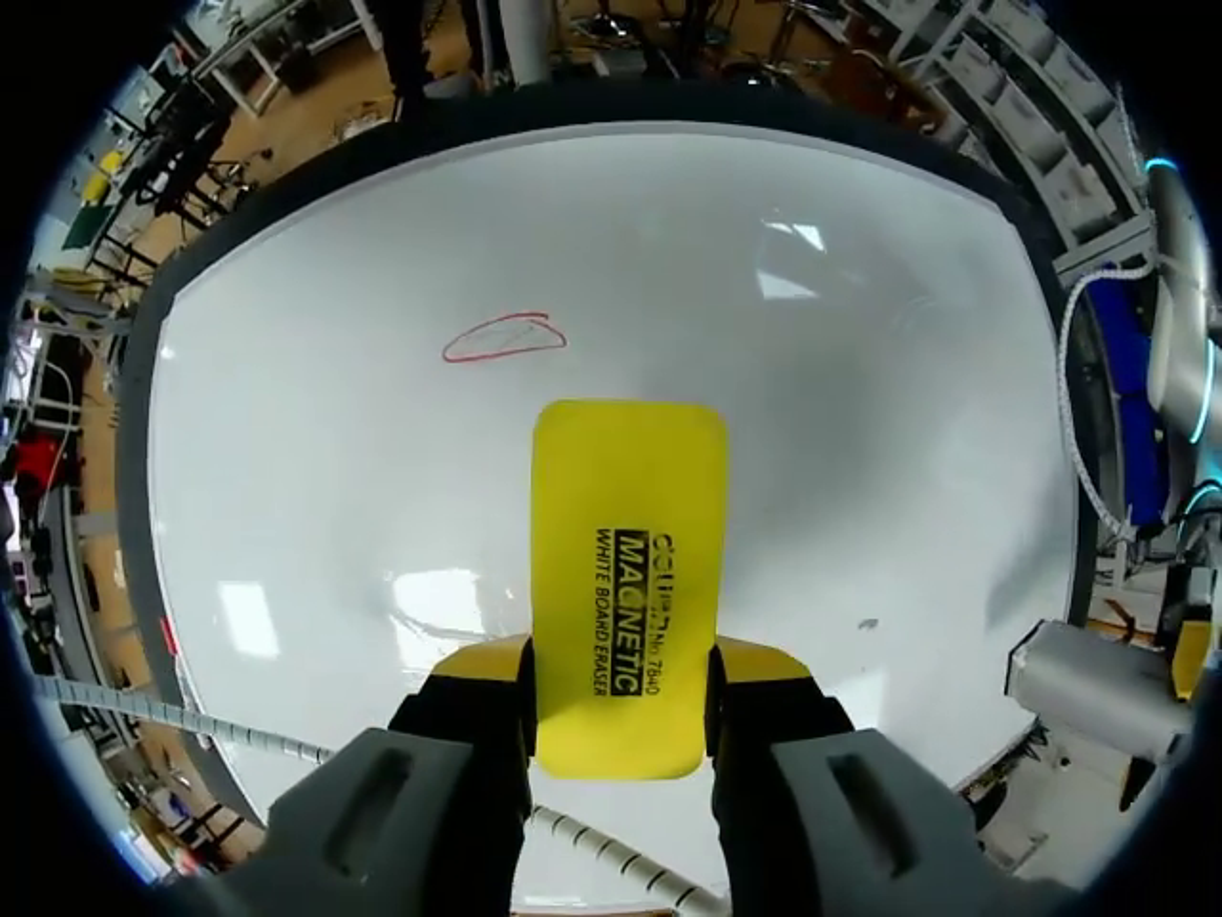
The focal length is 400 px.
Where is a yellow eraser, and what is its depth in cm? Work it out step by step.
Position in the image: (625, 472)
Edge pixels: (531, 590), (716, 590)
Size in the image = 716 - 531 = 185 px
Real size: about 4.4 cm
Depth = focal length * real size / size in the image = 400 * 4.4 / 185 = 9.5 cm
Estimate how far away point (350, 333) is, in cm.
18.3
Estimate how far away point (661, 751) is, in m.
0.087
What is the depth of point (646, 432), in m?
0.094
